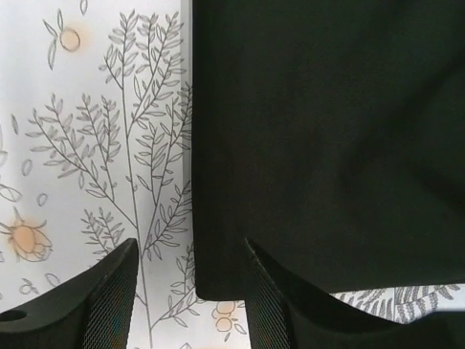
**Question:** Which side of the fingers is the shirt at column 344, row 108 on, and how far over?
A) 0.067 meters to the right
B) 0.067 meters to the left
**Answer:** A

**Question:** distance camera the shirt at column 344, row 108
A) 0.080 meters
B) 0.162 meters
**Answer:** B

